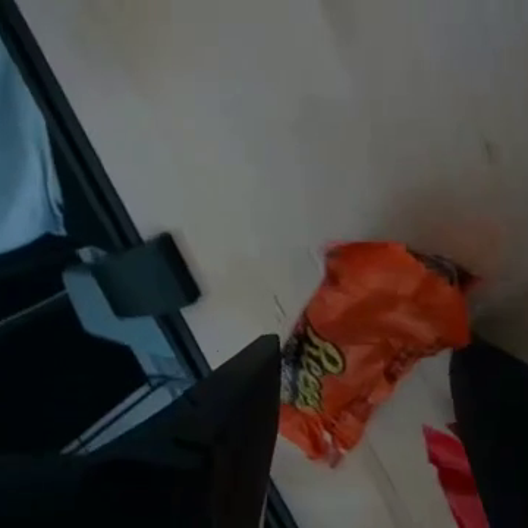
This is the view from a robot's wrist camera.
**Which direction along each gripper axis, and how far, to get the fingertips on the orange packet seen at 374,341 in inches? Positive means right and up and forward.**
(0.0, 0.4, -0.5)

